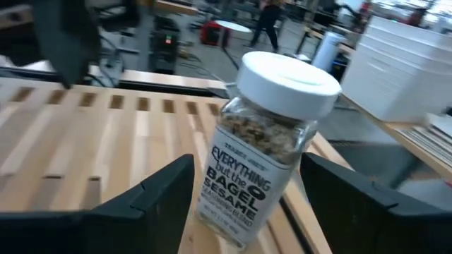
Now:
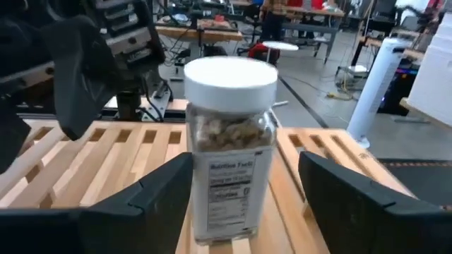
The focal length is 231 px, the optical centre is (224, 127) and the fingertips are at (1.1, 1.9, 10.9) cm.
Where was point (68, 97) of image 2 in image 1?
[57, 51]
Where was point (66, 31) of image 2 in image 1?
out of view
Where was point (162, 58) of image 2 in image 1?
[137, 20]
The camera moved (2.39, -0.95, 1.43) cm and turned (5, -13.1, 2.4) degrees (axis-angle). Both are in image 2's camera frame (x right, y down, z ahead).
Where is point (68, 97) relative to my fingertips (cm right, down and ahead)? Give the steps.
In image 1: (57, 51)
Lens distortion: small
With the camera's turn undone = (57, 51) rotated by (-5, 13.1, -2.4) degrees = (127, 86)
Parallax in x = 127 - 68 = 59 px
Pixels from centre = 127 - 224 = -97 px
Depth = (focal length * move right - pixels from centre * move ahead) / parallax = (231 * 2.39 - (-97) * 1.43) / 59 = (552.09 - (-138.71)) / 59 = 690.8 / 59 = 11.7 cm
Right of the camera = (x - centre x) * depth / focal length = (68 - 224) * 11.7 / 231 = -7.9 cm
Down from the camera = (y - centre y) * depth / focal length = (97 - 127) * 11.7 / 231 = -1.5 cm
Offset = (right, down, depth) - fingertips = (-7.9, -1.5, 11.7) - (1.1, 1.9, 10.9) = (-9.0, -3.4, 0.8) cm
Would the fingertips close on that exact spot? no
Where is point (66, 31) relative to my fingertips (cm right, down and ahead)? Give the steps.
In image 1: out of view, so can't triangulate
Depth by eye ≈ 13.1 cm
Right of the camera ≈ -9.1 cm
Down from the camera ≈ -5.5 cm
Offset = (right, down, depth) - fingertips = (-9.1, -5.5, 13.1) - (1.1, 1.9, 10.9) = (-10.2, -7.4, 2.2) cm
Would the fingertips close on that exact spot? no
